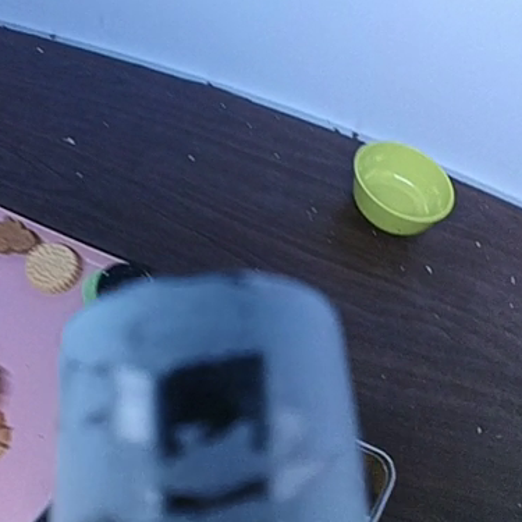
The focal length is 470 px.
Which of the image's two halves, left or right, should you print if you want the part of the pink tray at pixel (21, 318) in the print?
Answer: Left.
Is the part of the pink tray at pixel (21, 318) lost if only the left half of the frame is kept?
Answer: No.
